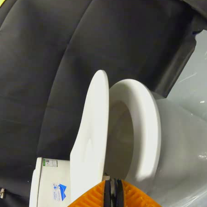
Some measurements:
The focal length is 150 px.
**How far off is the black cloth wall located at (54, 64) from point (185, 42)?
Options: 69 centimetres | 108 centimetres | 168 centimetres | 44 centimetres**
69 centimetres

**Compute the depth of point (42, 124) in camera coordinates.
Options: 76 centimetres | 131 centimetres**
76 centimetres

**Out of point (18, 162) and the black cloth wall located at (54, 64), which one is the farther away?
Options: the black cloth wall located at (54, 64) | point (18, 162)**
point (18, 162)

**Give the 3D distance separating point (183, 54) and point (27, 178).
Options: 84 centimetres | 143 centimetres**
143 centimetres

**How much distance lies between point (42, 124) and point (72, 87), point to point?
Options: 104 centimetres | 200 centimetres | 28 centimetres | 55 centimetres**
28 centimetres

